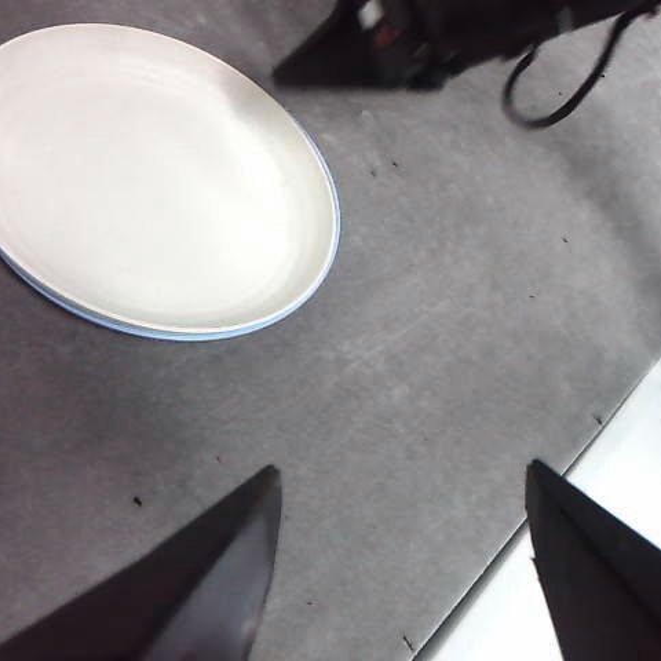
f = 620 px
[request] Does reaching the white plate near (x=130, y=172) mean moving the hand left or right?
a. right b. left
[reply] b
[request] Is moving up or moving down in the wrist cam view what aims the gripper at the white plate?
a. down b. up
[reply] b
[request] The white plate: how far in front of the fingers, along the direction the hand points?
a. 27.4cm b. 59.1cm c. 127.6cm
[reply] a
